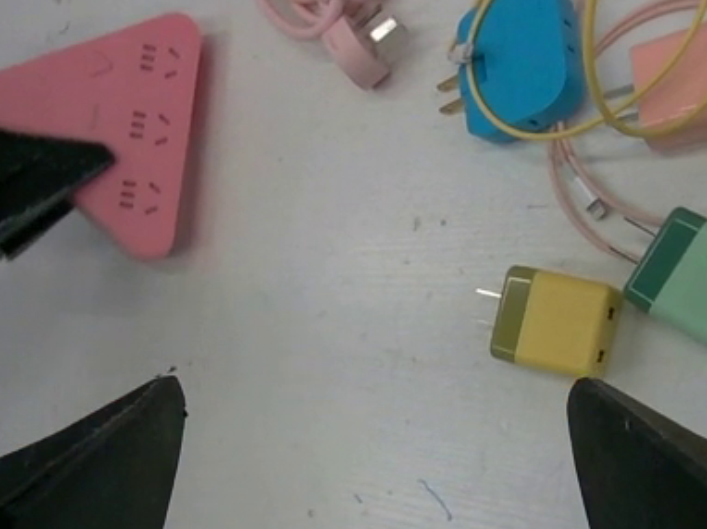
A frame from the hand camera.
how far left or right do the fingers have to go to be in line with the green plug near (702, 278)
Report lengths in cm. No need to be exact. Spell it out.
twelve centimetres to the right

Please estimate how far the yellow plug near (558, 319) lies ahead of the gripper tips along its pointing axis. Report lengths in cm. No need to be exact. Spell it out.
ten centimetres

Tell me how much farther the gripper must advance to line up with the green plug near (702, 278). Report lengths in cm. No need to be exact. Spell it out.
ten centimetres

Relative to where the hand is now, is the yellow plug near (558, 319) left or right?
right

